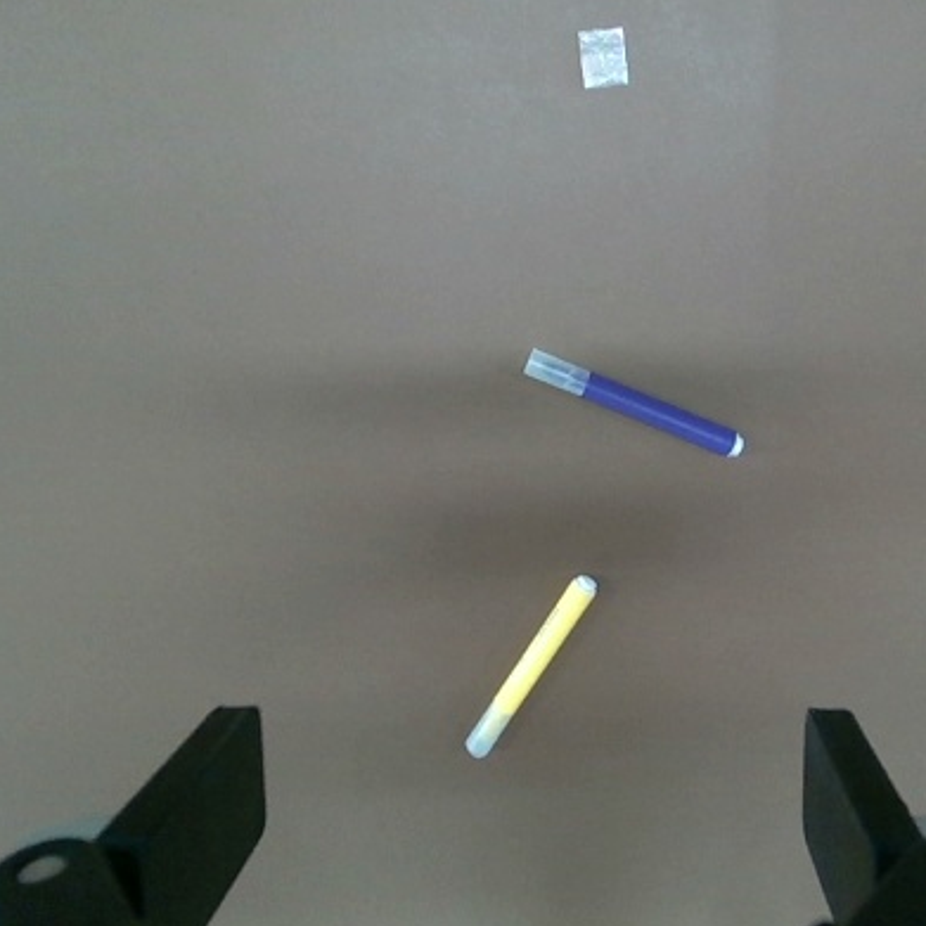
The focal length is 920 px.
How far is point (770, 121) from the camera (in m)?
0.50
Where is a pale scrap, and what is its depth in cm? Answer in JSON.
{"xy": [602, 58], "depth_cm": 49.1}
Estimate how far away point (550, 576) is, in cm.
55.1
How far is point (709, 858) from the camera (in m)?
0.59
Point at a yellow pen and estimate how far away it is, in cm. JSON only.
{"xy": [531, 664], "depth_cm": 55.0}
